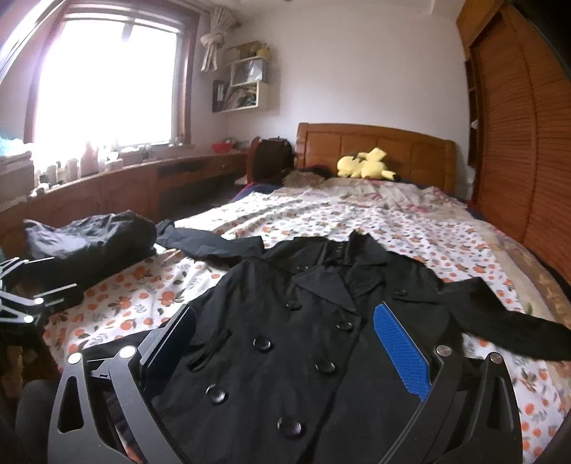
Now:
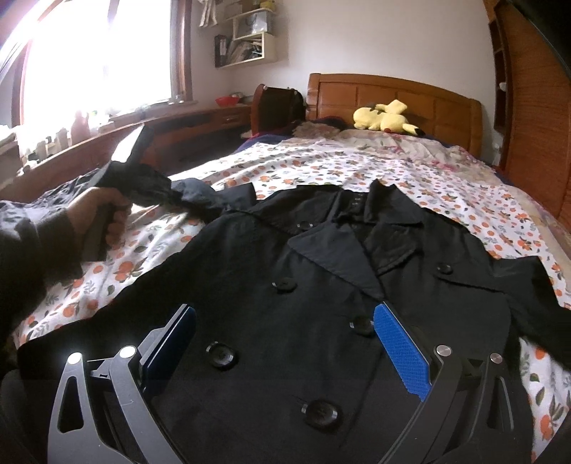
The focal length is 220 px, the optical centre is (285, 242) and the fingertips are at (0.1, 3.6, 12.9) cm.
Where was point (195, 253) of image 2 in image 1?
[228, 287]
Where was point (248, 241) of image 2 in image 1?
[265, 278]
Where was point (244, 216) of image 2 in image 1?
[259, 261]
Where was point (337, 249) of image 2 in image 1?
[325, 283]
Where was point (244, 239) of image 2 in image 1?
[262, 276]
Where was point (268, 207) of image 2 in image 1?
[275, 255]
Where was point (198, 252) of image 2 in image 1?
[230, 286]
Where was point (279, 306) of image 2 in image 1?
[291, 318]
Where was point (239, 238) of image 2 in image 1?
[258, 276]
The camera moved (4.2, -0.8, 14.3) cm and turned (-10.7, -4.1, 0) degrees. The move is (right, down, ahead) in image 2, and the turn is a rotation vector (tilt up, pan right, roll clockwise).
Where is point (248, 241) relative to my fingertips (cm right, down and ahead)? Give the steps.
In image 1: (265, 278)
Lens distortion: small
Corrected for the turn = (265, 278) rotated by (10.7, 4.1, 0) degrees = (281, 237)
Disparity in x = 281 - 248 = 33 px
Pixels from centre = 281 - 285 = -4 px
Depth = (focal length · move right - pixels from centre · move ahead) / disparity = (220 · 4.2 - (-4) · 14.3) / 33 = (924 - (-57.2)) / 33 = 981.2 / 33 = 29.7 cm
Right of the camera = (x - centre x) · depth / focal length = (248 - 285) · 29.7 / 220 = -5.0 cm
Down from the camera = (y - centre y) · depth / focal length = (241 - 242) · 29.7 / 220 = -0.1 cm
From the fingertips = (right, down, depth) - fingertips = (-5.0, -0.1, 29.7) - (0.1, 3.6, 12.9) = (-5.1, -3.7, 16.8) cm
Between the fingers? no
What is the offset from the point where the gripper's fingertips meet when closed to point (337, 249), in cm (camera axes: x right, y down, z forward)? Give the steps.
In image 1: (325, 283)
Lens distortion: small
Corrected for the turn = (325, 283) rotated by (10.7, 4.1, 0) degrees = (341, 242)
Disparity in y = 242 - 249 = -7 px, too small to triangulate
Depth by eye ≈ 28.8 cm
Right of the camera = (x - centre x) · depth / focal length = (337 - 285) · 28.8 / 220 = 6.8 cm
Down from the camera = (y - centre y) · depth / focal length = (249 - 242) · 28.8 / 220 = 0.9 cm
From the fingertips = (right, down, depth) - fingertips = (6.8, 0.9, 28.8) - (0.1, 3.6, 12.9) = (6.7, -2.7, 15.9) cm
Between the fingers? no
